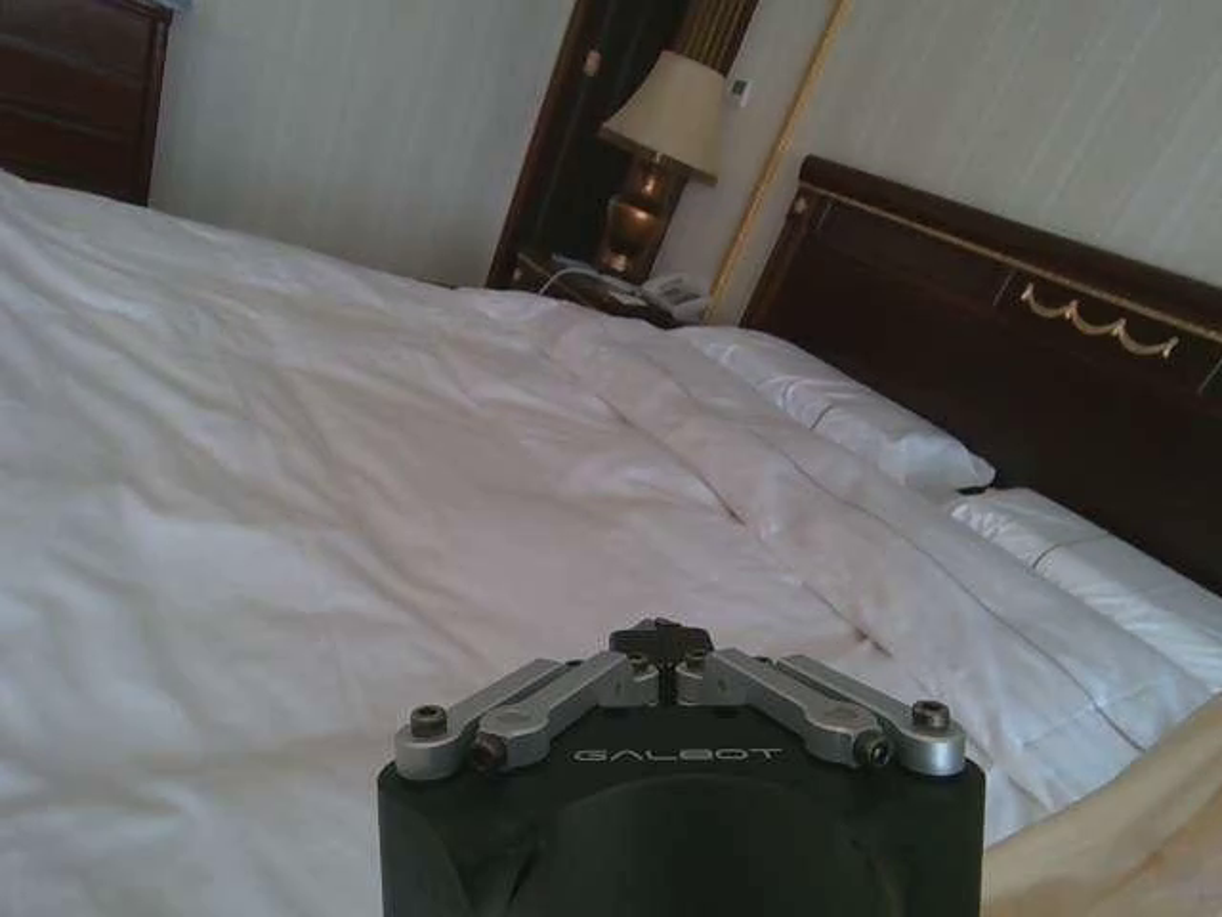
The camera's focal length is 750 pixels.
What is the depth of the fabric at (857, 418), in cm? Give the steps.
True size ≈ 79.6 cm
Edge pixels: (705, 327), (970, 486)
Size in the image = √((970 - 705)² + (486 - 327)²) = 309 px
Depth = focal length · true size / size in the image = 750 · 79.6 / 309 = 193.2 cm
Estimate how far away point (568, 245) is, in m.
3.681
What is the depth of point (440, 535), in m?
0.742
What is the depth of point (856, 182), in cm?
214.2
